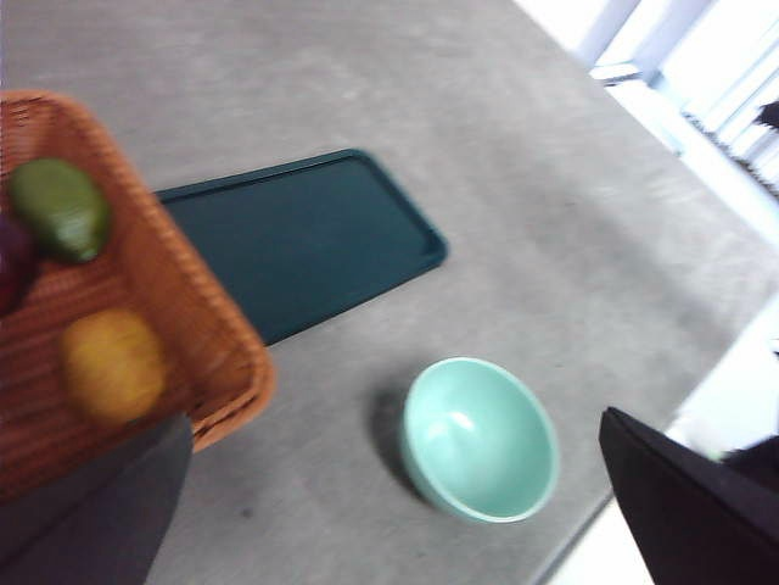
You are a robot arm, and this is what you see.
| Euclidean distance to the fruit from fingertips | 26 centimetres |
